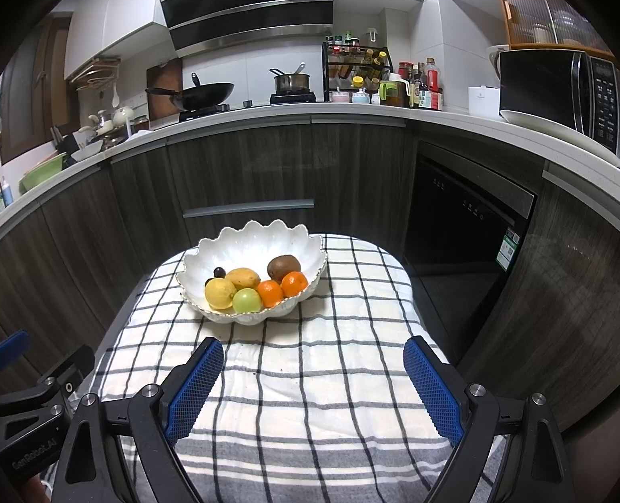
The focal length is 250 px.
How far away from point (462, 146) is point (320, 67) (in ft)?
3.388

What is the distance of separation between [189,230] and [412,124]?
105.9 centimetres

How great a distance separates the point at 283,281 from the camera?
1.340ft

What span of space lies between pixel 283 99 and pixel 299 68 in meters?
0.163

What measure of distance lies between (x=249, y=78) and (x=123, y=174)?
33.95 inches

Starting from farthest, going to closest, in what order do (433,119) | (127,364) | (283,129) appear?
(283,129) → (433,119) → (127,364)

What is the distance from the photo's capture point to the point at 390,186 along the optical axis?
94.6 centimetres

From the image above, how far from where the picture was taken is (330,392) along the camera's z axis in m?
0.285

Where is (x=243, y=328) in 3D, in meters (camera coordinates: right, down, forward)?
(-0.113, 0.128, 0.388)

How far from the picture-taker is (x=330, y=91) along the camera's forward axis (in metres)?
1.017

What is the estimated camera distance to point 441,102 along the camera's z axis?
0.750 m

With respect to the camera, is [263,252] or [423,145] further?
[423,145]

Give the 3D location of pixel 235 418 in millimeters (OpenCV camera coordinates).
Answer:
(-96, 211, 251)

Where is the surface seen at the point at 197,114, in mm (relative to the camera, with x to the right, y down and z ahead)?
(-537, -670, 962)

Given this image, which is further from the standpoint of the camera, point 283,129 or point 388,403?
point 283,129

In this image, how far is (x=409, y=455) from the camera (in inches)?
7.67

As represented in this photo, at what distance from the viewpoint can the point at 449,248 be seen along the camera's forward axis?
0.665m

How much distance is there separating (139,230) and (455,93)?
158.6 cm

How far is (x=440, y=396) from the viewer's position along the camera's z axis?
0.068 meters

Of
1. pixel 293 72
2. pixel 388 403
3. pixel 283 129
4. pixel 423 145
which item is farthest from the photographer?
pixel 293 72

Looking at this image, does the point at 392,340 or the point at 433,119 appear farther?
the point at 433,119

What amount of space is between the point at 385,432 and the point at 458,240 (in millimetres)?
561

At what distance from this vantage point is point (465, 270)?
0.573 metres
